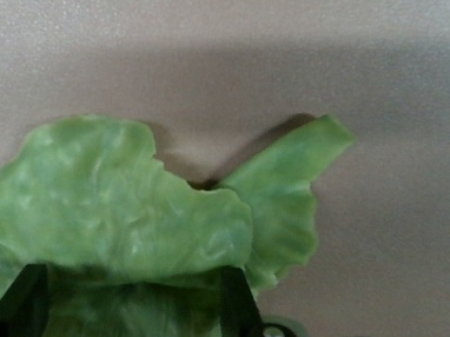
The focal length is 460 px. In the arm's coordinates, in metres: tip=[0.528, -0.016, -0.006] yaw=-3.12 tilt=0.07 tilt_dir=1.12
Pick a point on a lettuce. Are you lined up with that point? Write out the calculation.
Lettuce: pixel (121, 253)
Going straight down, the gripper lands at: (132, 301)
Gap right in the image ~ -0.001 m
Gap up in the image ~ 0.025 m
Image right, in the arm's axes = (cos(yaw), sin(yaw)) = (cos(-3.12), sin(-3.12)) = (-1.000, -0.022)
Image up, in the arm's axes = (-sin(yaw), cos(yaw)) = (0.022, -1.000)
Move = gap right * image right + gap up * image up = -0.001 * (-1.000, -0.022) + 0.025 * (0.022, -1.000) = (0.002, -0.025) m
Goal = tip + move = (0.528, -0.016) + (0.002, -0.025) = (0.530, -0.041) m
Distance to move = sqrt(0.002**2 + (-0.025)**2) = 0.025 m
Lined up (within 0.02 m)? 0.025 >= 0.02, so no
